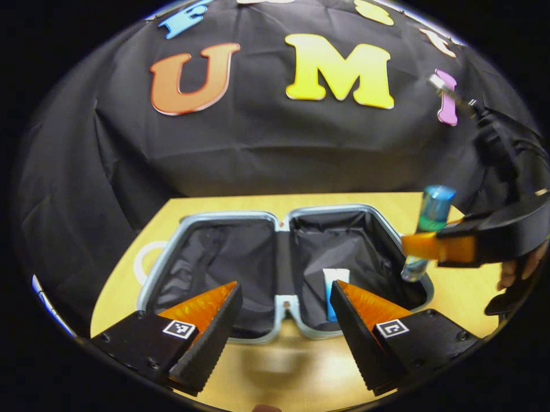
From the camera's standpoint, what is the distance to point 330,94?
39.4cm

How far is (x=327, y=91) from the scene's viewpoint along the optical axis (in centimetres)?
39.0

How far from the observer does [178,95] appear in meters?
0.391

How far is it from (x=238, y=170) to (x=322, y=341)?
1.674 feet

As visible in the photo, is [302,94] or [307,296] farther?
[302,94]

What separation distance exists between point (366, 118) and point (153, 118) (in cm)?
65.7

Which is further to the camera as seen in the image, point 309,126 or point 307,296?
point 309,126

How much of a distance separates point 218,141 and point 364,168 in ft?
1.481

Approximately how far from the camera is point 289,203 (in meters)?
0.525

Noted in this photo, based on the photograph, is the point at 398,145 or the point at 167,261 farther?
the point at 398,145

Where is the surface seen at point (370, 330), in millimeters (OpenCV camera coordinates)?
(47, 73, 62)

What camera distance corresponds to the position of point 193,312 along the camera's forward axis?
86 mm

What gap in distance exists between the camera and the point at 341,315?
0.100m

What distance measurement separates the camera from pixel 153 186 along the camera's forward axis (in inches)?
21.73

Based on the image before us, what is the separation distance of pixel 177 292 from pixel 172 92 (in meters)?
0.591

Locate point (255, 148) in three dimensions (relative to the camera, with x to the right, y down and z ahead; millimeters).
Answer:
(-58, -184, 487)

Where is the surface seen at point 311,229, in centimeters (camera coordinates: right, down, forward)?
(8.0, 5.9, 39.4)

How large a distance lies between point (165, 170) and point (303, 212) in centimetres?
47.0

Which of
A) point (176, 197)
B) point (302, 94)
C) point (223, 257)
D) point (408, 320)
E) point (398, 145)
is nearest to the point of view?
point (408, 320)

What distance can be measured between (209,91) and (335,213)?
508mm

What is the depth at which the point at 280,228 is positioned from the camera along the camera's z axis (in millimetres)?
330

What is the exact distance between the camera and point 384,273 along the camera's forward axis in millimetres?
263

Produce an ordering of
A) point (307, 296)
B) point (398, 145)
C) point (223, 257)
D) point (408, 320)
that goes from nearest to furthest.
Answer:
point (408, 320) → point (307, 296) → point (223, 257) → point (398, 145)
